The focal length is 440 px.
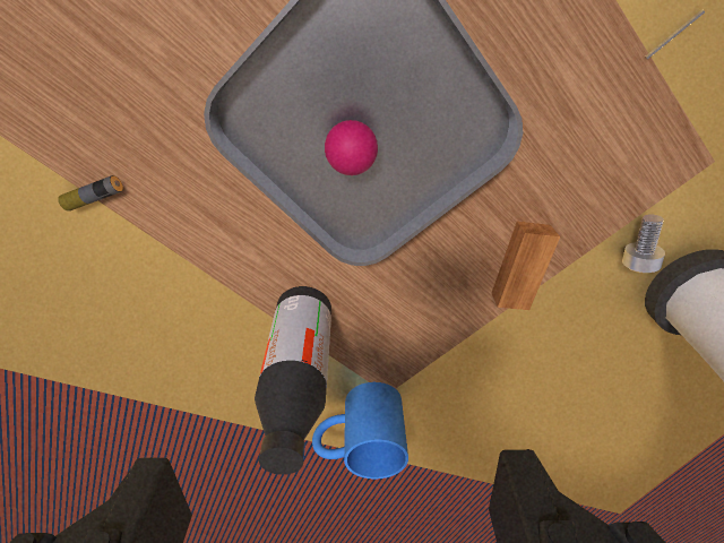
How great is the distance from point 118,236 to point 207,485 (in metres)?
1.579

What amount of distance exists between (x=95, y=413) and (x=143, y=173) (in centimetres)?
139.6

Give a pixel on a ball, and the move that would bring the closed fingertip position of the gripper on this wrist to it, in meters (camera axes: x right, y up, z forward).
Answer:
[351, 147], offset (-0.001, 0.140, 0.199)

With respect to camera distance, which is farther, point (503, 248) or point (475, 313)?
point (475, 313)

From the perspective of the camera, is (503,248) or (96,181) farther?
(503,248)

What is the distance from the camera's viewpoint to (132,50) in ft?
1.018

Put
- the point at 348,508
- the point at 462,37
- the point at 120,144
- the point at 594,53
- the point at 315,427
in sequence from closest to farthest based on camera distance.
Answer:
the point at 462,37 < the point at 594,53 < the point at 120,144 < the point at 315,427 < the point at 348,508

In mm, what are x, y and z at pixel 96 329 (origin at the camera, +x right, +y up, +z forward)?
(-269, -59, 447)

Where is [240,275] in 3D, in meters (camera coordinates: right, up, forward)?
(-0.115, -0.004, 0.414)

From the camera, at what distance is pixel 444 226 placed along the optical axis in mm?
390

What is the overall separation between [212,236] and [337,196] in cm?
12.0

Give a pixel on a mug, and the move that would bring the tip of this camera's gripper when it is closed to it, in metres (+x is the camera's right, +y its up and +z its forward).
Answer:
(369, 423), offset (0.014, -0.102, 0.338)

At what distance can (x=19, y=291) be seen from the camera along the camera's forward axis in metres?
0.419

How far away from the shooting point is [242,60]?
29.2 cm

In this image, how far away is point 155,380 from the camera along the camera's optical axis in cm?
48.7

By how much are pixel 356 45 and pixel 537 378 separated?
39.2 cm

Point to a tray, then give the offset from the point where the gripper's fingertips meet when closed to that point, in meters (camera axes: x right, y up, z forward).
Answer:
(380,87), offset (0.020, 0.188, 0.214)

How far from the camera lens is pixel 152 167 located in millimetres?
356

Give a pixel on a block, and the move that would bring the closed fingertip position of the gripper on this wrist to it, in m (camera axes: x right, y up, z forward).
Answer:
(524, 265), offset (0.149, 0.058, 0.278)

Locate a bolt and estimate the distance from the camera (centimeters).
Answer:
(646,247), 38.0 centimeters

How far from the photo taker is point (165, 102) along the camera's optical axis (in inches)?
12.97

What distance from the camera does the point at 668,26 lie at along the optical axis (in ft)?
1.012

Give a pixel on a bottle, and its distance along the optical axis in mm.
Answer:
[293, 377], 324 mm
